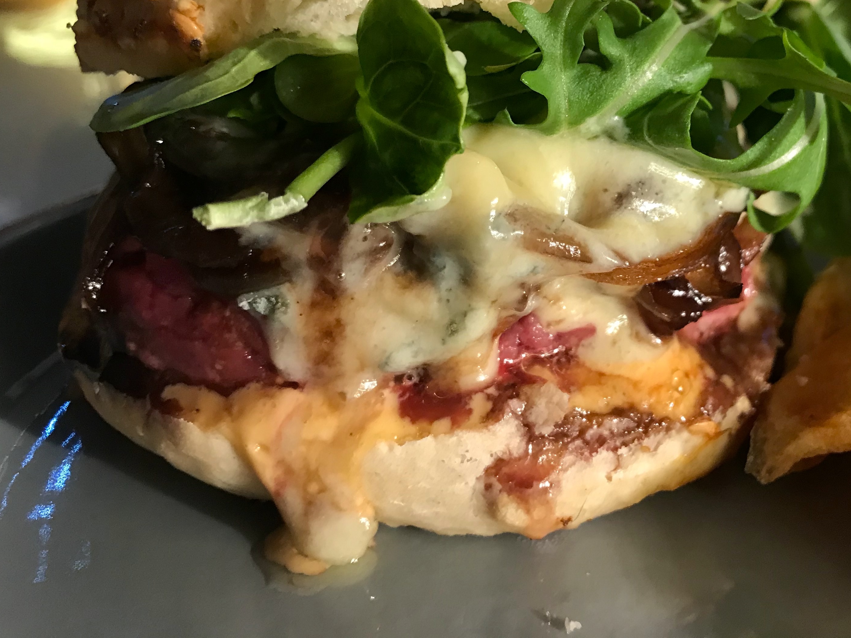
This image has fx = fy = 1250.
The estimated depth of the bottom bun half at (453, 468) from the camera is 168mm.
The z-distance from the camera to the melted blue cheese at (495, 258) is 163mm.
